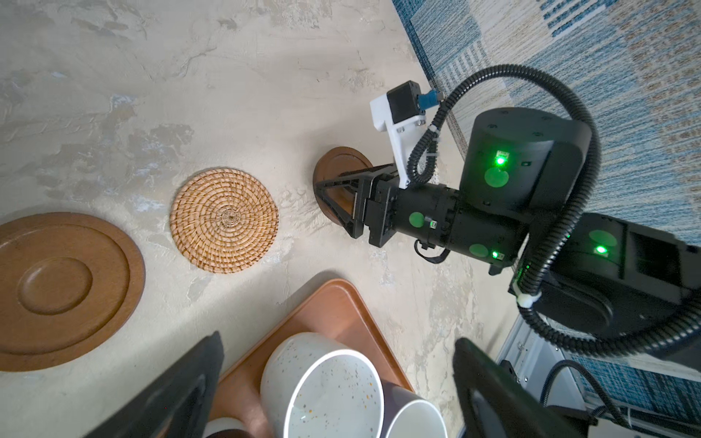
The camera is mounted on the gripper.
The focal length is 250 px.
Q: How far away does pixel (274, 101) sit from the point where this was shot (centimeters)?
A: Approximately 32.7 cm.
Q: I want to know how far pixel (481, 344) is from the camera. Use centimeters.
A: Roughly 43.8 cm.
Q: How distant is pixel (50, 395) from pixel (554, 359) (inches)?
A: 31.8 in
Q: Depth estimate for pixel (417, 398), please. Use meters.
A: Around 0.243 m.
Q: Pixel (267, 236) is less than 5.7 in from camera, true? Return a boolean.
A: False
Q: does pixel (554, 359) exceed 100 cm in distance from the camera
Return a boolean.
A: False
